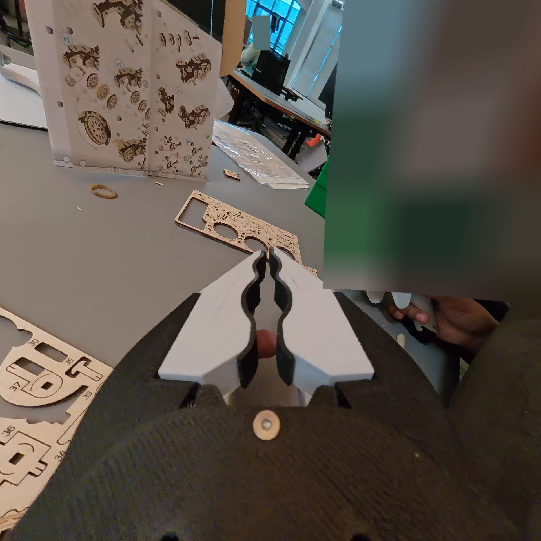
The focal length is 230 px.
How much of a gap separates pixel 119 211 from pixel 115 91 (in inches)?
4.54

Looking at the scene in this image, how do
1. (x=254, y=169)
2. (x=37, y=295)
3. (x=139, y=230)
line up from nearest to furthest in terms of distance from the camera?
1. (x=37, y=295)
2. (x=139, y=230)
3. (x=254, y=169)

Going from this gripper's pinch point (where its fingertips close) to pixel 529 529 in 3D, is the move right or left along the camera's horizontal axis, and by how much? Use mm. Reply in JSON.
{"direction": "right", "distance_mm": 141}

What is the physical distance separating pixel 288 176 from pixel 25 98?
459 mm

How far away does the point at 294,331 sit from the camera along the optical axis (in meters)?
0.078

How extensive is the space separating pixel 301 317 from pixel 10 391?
0.139m

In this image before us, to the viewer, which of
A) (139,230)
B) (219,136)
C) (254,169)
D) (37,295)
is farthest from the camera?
(219,136)

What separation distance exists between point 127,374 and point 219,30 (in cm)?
40.3

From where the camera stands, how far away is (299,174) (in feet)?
2.099

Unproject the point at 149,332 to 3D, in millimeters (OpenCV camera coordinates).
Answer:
(-41, 21, 77)

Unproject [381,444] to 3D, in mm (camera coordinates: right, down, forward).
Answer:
(23, 36, 47)

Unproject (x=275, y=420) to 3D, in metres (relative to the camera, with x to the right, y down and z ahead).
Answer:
(0.001, 0.034, 0.052)

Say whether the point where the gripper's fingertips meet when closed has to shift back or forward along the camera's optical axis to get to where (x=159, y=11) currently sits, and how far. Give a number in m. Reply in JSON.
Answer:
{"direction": "forward", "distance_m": 0.073}

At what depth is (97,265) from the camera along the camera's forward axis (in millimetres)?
173

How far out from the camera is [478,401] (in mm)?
194

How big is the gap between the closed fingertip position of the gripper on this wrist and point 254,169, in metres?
0.393

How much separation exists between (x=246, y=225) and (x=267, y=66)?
3757 mm

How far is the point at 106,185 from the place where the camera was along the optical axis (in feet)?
0.774

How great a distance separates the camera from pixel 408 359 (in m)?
0.069

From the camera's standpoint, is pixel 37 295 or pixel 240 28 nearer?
pixel 37 295

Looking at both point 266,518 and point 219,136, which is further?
point 219,136

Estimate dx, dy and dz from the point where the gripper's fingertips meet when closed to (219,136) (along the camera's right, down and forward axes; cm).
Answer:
(-11.9, -29.4, 37.1)

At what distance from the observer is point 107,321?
15.0 centimetres

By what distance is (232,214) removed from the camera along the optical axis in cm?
31.4

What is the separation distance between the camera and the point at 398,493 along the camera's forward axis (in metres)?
0.041

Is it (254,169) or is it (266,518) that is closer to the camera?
(266,518)

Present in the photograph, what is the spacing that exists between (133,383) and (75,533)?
0.028 m
